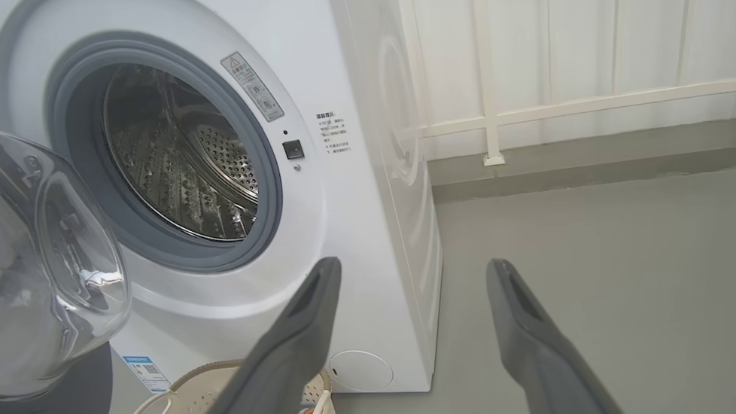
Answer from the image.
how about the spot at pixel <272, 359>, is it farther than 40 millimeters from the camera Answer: yep
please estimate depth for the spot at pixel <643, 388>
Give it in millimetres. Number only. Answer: 516
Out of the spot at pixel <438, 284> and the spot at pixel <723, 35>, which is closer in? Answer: spot at pixel <438, 284>
